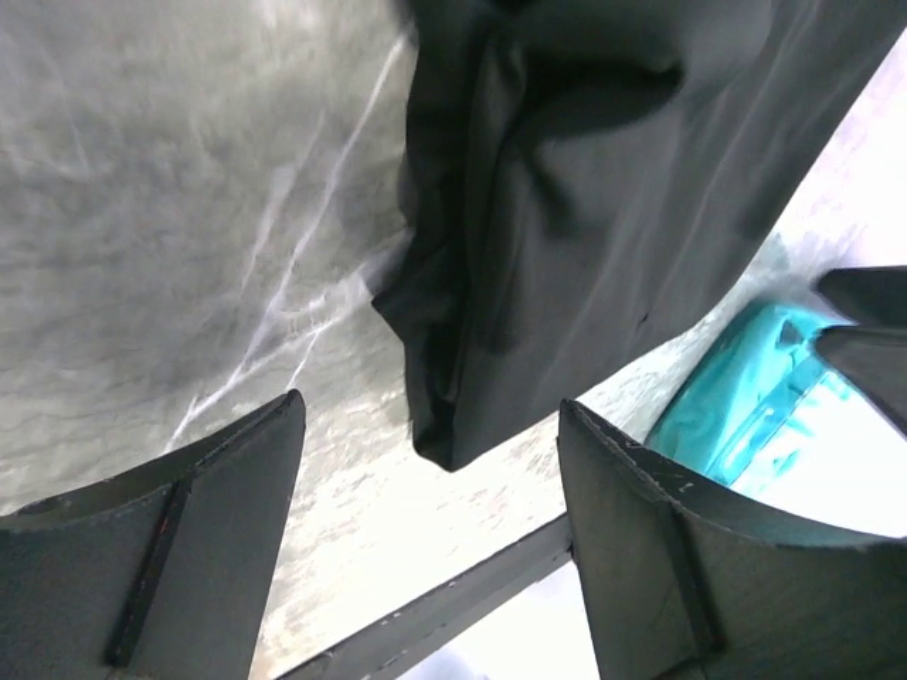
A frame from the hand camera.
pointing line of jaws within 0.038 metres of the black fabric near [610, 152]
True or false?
False.
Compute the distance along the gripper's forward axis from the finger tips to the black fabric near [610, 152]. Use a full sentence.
Ignoring sideways offset, the black fabric near [610, 152] is ahead of the fingertips along the gripper's pointing direction by 0.035 metres.
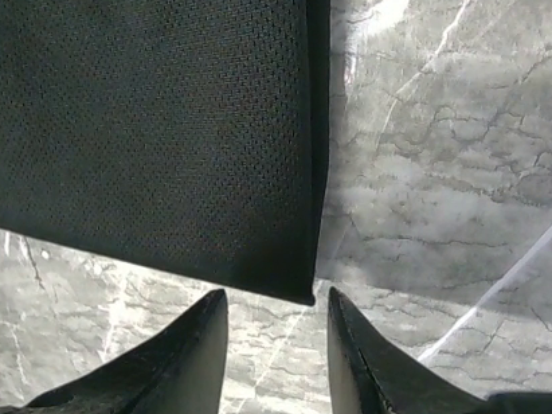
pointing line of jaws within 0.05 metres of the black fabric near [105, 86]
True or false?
False.
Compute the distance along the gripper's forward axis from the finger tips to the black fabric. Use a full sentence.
Ignoring sideways offset, the black fabric is ahead of the fingertips along the gripper's pointing direction by 0.040 metres.
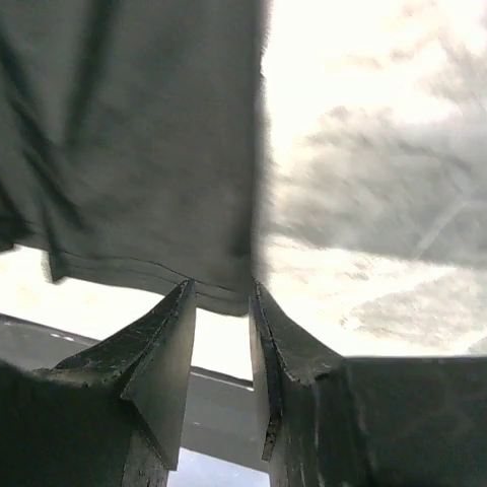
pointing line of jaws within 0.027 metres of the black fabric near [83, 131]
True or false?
False.
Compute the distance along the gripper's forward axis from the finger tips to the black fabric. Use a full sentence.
Ignoring sideways offset, the black fabric is ahead of the fingertips along the gripper's pointing direction by 0.057 metres.
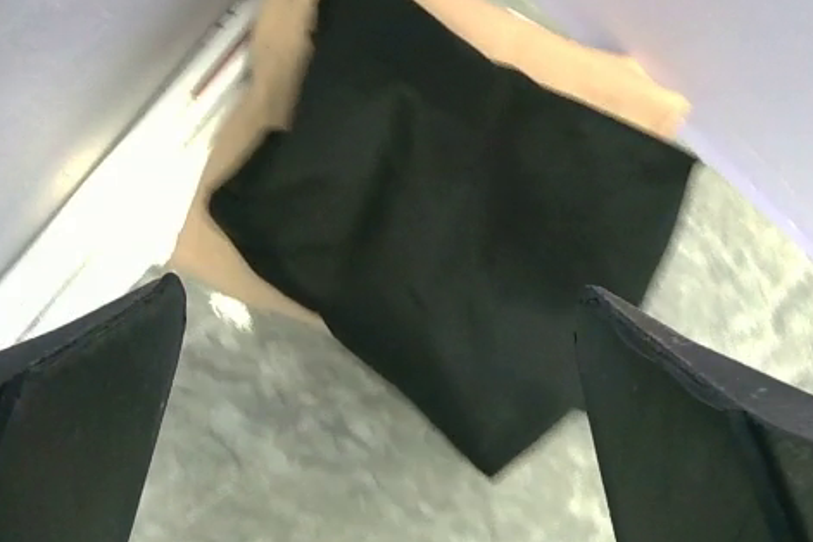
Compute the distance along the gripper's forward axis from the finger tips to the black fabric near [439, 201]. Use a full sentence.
Ignoring sideways offset, the black fabric near [439, 201] is ahead of the fingertips along the gripper's pointing direction by 0.120 metres.
